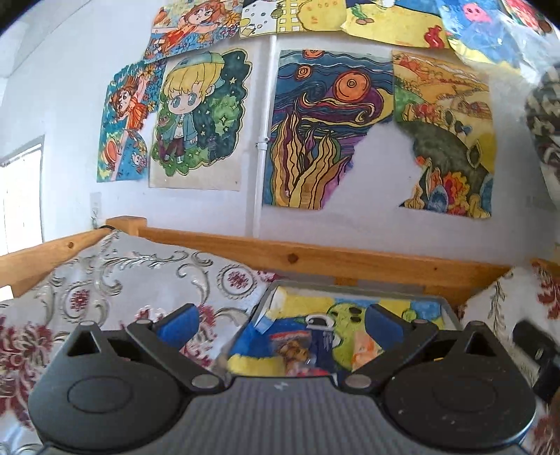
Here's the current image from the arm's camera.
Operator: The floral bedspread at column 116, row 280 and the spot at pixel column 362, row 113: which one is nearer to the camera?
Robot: the floral bedspread at column 116, row 280
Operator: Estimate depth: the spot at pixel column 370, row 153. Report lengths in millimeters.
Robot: 500 millimeters
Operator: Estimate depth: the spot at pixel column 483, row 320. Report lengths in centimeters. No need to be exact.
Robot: 34 centimeters
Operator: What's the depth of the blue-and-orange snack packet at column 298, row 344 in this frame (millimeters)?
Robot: 345 millimeters
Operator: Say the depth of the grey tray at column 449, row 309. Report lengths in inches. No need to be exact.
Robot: 16 inches
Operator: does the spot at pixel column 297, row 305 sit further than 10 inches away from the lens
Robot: yep
